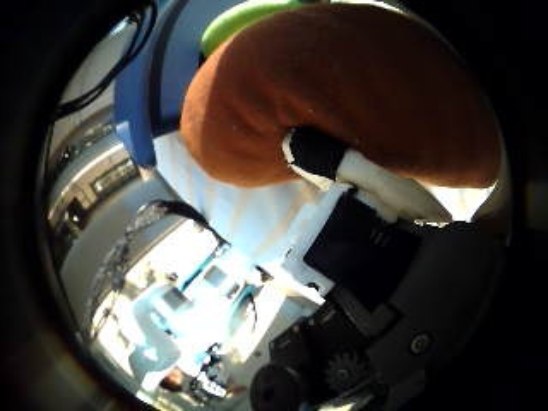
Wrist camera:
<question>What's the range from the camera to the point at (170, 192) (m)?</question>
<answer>3.0 m</answer>
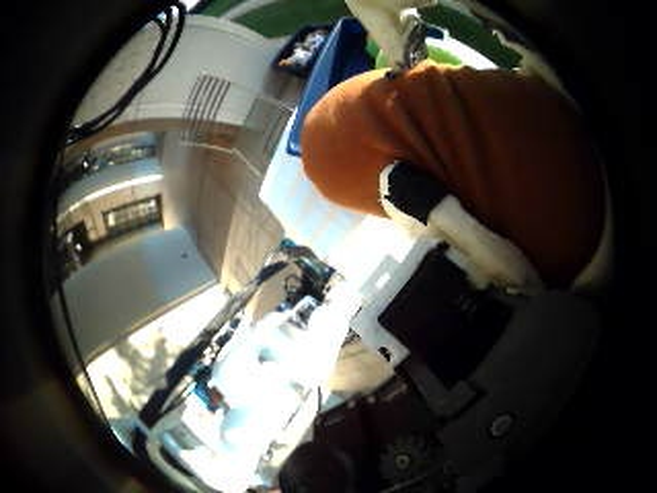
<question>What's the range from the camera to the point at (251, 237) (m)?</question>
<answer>1.8 m</answer>
